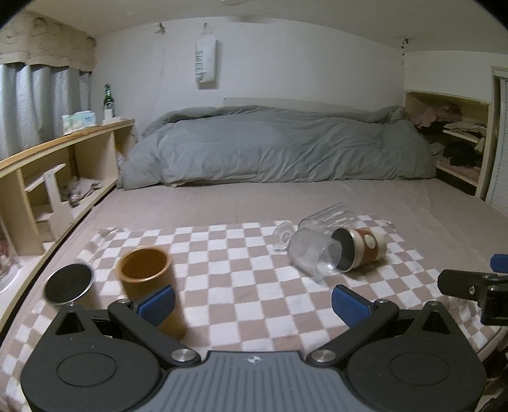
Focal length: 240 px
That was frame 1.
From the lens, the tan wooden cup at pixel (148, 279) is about 23 cm away.
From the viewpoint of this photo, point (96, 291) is 24 cm away.
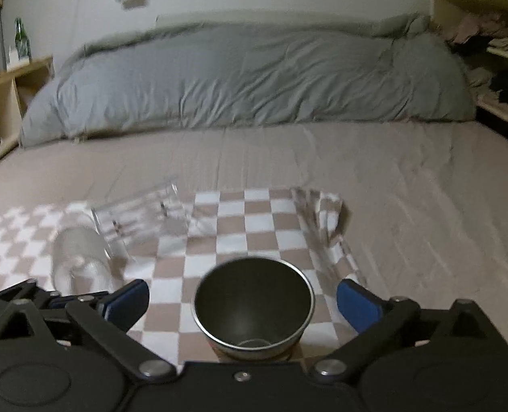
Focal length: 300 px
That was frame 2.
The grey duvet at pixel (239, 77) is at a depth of 97 cm.
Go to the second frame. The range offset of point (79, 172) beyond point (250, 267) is 52 cm.
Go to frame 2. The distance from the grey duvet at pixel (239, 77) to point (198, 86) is 14 cm.
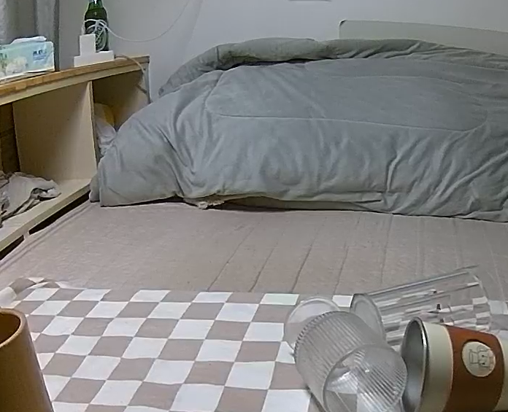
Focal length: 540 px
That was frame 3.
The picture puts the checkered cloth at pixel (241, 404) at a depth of 43 cm.
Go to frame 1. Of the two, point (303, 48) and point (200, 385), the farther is point (303, 48).
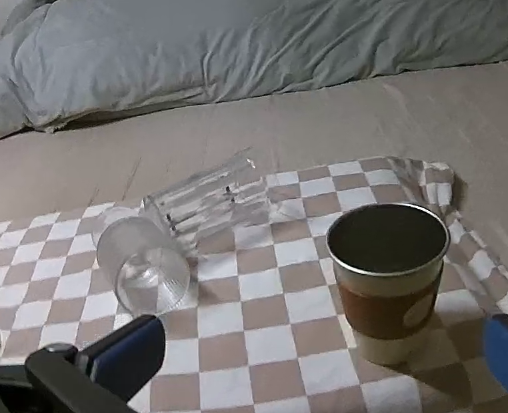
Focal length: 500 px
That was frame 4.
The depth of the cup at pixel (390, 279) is 29 cm.
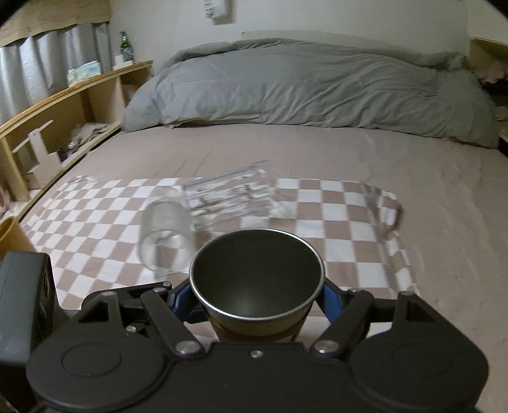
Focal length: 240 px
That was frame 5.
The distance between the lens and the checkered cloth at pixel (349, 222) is 33 cm.
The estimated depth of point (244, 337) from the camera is 11 cm.
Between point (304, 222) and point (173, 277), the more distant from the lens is point (304, 222).
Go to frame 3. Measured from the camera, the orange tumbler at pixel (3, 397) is 34 cm away.
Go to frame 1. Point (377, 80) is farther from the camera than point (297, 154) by 17 cm.
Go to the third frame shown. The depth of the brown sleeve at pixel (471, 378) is 36 cm.
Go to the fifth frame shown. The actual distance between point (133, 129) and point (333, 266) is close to 103 cm.
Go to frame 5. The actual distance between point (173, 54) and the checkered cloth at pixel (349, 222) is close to 136 cm.
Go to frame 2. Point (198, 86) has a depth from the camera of 94 cm.
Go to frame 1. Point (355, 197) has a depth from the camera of 95 cm.
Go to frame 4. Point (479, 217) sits 60 cm from the camera.
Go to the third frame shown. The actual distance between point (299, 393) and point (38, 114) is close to 114 cm.
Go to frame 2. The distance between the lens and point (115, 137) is 94 cm.
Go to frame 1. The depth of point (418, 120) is 128 cm.
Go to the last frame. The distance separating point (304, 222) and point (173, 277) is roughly 20 cm.
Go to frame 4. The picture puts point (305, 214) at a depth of 54 cm.
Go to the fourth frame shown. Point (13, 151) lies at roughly 105 cm from the camera.
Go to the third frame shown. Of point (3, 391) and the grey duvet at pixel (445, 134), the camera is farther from the grey duvet at pixel (445, 134).
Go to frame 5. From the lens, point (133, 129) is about 91 cm away.
